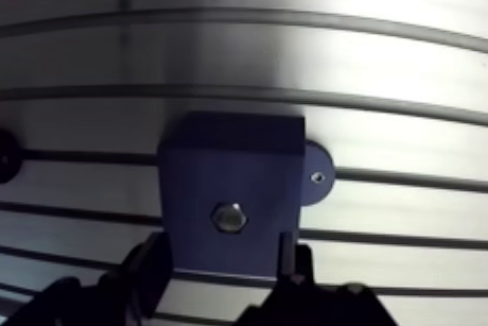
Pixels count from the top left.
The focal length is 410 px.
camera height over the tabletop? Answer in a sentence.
The camera is at 25.1 centimetres.
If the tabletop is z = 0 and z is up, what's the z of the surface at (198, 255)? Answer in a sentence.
Its height is 7.2 centimetres.
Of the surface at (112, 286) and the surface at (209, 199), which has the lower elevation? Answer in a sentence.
It's the surface at (209, 199).
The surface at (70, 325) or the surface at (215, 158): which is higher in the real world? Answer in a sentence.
The surface at (70, 325) is higher.
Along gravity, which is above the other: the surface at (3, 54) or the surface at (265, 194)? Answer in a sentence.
It's the surface at (265, 194).
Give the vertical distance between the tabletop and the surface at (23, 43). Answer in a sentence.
Its height is 0.0 centimetres.
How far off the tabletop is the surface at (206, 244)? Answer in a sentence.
It's 7.2 centimetres up.
